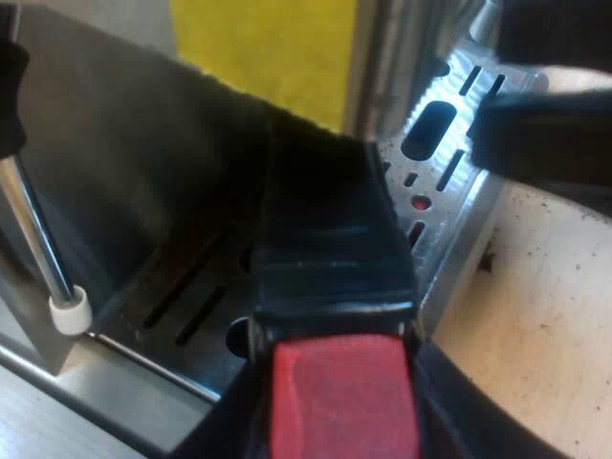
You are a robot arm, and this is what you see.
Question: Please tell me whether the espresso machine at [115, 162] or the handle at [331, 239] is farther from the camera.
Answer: The espresso machine

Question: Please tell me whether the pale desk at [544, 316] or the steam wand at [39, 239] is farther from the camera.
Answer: The pale desk

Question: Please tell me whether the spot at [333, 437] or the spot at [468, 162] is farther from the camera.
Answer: The spot at [468, 162]

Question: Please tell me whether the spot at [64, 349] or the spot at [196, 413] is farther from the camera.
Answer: The spot at [64, 349]

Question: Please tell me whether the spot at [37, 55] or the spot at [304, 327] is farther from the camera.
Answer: The spot at [37, 55]

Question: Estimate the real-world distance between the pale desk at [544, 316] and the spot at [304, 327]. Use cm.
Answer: 27.5 cm

